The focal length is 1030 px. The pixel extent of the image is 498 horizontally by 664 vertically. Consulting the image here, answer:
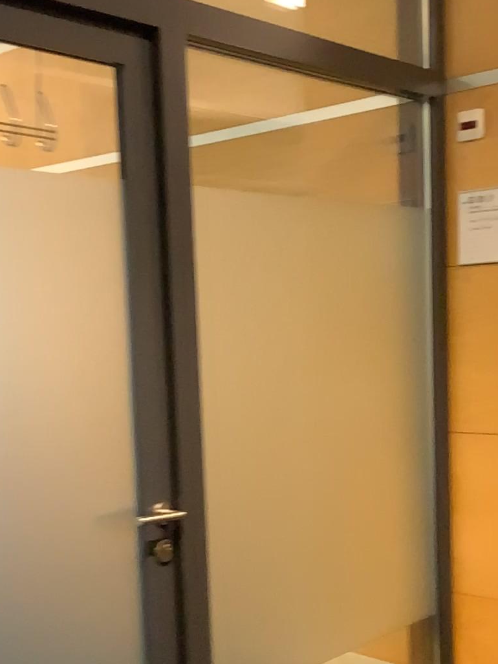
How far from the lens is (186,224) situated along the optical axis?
234 centimetres

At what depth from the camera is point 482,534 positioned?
10.0 ft

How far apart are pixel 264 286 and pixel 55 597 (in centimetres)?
93

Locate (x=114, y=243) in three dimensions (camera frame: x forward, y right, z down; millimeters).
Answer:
(2236, -289, -189)

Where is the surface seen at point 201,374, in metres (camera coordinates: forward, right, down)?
(2.38, -0.11, 0.10)

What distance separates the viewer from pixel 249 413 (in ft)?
8.27

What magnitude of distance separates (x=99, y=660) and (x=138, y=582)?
0.19 metres

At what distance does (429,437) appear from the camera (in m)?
3.13

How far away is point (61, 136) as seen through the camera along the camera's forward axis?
439 centimetres

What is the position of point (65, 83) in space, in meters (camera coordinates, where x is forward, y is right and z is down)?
(4.42, -0.77, -1.03)

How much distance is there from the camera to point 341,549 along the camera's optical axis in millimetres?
2928

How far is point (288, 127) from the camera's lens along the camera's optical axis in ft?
11.5

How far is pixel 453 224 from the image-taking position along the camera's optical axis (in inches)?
122

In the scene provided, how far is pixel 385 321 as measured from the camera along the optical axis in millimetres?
3220
